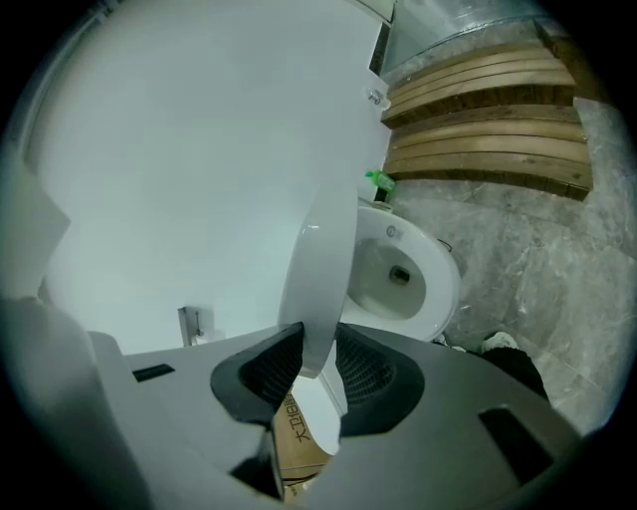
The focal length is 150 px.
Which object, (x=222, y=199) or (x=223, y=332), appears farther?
(x=223, y=332)

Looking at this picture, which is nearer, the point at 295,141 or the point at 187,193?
the point at 187,193

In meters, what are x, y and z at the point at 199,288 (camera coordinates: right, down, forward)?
(-0.614, 0.185, 0.644)

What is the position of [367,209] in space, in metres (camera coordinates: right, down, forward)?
(0.136, -0.119, 0.401)

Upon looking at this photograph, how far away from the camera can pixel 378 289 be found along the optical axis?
63.2cm

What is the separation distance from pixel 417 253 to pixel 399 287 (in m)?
0.354

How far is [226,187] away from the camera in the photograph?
0.584 metres

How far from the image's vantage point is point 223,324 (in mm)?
744

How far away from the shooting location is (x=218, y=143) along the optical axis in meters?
0.507

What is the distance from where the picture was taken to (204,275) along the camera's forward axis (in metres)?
0.642

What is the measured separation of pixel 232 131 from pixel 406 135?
0.954 metres

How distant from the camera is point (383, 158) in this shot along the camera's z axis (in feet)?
2.789

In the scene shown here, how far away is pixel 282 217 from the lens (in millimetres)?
725

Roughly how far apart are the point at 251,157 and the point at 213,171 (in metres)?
0.181

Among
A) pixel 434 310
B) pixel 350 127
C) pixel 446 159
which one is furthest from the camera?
pixel 350 127

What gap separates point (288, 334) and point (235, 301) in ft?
2.668

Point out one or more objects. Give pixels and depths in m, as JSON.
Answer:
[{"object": "bowl", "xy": [398, 275], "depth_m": 0.610}]

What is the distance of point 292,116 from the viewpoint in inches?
23.02
